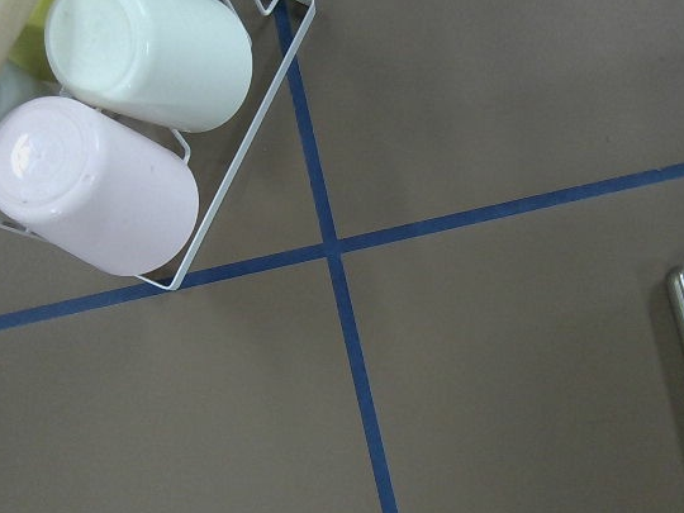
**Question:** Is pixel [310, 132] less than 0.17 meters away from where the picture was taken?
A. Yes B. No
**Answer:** B

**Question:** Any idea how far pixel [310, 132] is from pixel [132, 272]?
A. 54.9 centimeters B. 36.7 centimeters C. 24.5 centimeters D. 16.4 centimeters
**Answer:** D

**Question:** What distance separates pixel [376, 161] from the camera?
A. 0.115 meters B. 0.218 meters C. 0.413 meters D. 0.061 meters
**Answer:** C

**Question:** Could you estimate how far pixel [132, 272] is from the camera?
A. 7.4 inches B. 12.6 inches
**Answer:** B

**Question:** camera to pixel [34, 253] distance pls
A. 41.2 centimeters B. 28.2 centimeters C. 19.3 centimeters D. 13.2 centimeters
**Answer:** A

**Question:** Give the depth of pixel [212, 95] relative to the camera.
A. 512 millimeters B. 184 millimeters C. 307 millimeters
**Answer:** C

